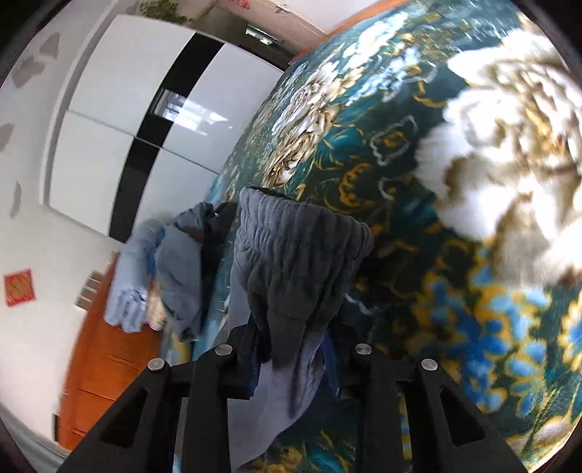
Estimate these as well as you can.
The point at column 240, row 72 is how far from the camera in centimetres? A rough figure will do. Return JSON. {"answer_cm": 131}
Which is farther away in this picture, the point at column 212, row 201 or the point at column 310, row 146? Return JSON. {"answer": "point at column 212, row 201"}
Between the point at column 240, row 72 and the point at column 324, row 119, how far is it in centimetres? A rough figure will do. Return JSON. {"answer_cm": 163}
The point at column 118, row 326 to the point at column 134, row 251, how far in centimetres? A rough figure will do. Return JSON. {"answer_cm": 53}
How much distance separates the camera from the point at column 324, row 119 in centimetres? A rough figure will do. Return JSON. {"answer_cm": 30}
what is distance of the point at column 210, row 318 to the camera
(in centimetres) A rough figure will do. Return JSON. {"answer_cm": 43}
